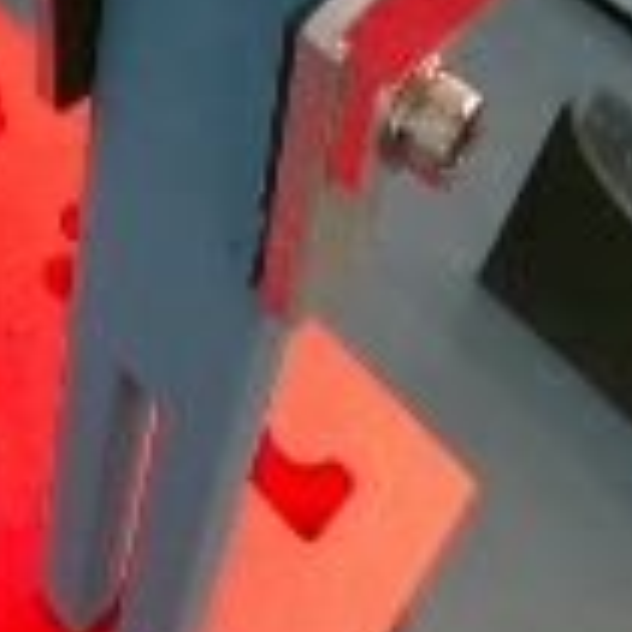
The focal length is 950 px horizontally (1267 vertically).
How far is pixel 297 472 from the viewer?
0.915ft

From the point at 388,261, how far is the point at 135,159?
276mm

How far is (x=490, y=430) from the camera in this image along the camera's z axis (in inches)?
15.15

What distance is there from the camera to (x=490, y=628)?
33.4 centimetres

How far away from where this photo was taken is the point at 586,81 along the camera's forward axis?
1.815ft

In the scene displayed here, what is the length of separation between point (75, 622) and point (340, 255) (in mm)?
118

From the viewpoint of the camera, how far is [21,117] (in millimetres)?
312

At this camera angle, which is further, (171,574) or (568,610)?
(568,610)

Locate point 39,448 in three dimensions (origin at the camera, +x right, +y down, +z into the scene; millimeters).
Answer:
(-74, 27, 247)

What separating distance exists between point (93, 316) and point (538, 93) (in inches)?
15.90

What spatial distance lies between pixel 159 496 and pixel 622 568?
24.2cm

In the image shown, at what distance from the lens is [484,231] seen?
450 mm

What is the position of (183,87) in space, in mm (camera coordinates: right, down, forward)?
(-19, -25, 136)

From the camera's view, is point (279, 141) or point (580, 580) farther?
point (580, 580)

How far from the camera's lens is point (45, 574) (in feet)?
0.70

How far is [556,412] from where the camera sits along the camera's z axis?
40.2cm

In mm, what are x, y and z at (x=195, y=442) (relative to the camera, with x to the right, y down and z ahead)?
(-21, 17, 164)

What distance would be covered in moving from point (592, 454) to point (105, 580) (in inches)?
9.54

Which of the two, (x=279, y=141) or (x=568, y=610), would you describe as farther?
(x=568, y=610)

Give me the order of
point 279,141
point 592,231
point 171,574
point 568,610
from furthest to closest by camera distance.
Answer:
1. point 592,231
2. point 568,610
3. point 171,574
4. point 279,141

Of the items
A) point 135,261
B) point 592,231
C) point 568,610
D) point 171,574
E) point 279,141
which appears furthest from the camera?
point 592,231

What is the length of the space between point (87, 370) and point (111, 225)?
2.9 centimetres

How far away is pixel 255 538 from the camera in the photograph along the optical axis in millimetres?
257
